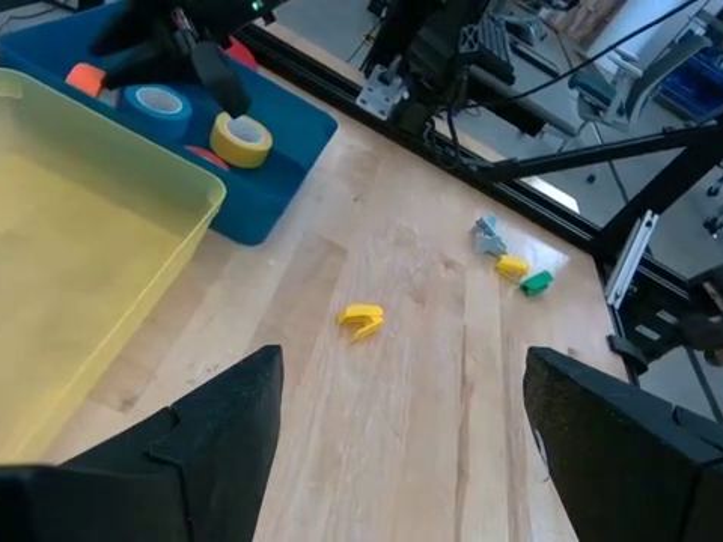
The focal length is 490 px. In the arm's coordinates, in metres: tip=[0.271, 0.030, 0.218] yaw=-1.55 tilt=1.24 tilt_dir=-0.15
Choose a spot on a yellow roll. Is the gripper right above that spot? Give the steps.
Yellow roll: at (241, 140)
Spot straight below the gripper: below the picture
Offset right in the picture ≈ -0.054 m
Offset up in the picture ≈ 0.390 m
Picture right, in the arm's axes = (cos(yaw), sin(yaw)) = (cos(-1.55), sin(-1.55)) = (0.021, -1.000)
Picture up, in the arm's axes = (-sin(yaw), cos(yaw)) = (1.000, 0.021)
Move = offset right * picture right + offset up * picture up = -0.054 * (0.021, -1.000) + 0.390 * (1.000, 0.021) = (0.389, 0.062) m
New position = tip + move = (0.271, 0.030) + (0.389, 0.062) = (0.660, 0.092) m
Distance to move = sqrt(0.389^2 + 0.062^2) = 0.394 m
Lined up (within 0.02 m)? 0.394 >= 0.02, so no
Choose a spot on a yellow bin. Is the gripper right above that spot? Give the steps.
Yellow bin: at (41, 217)
Spot straight below the gripper: below the picture
Offset right in the picture ≈ -0.168 m
Offset up in the picture ≈ 0.229 m
Picture right, in the arm's axes = (cos(yaw), sin(yaw)) = (cos(-1.55), sin(-1.55)) = (0.021, -1.000)
Picture up, in the arm's axes = (-sin(yaw), cos(yaw)) = (1.000, 0.021)
Move = offset right * picture right + offset up * picture up = -0.168 * (0.021, -1.000) + 0.229 * (1.000, 0.021) = (0.225, 0.173) m
New position = tip + move = (0.271, 0.030) + (0.225, 0.173) = (0.496, 0.203) m
Distance to move = sqrt(0.225^2 + 0.173^2) = 0.284 m
Lined up (within 0.02 m)? 0.284 >= 0.02, so no
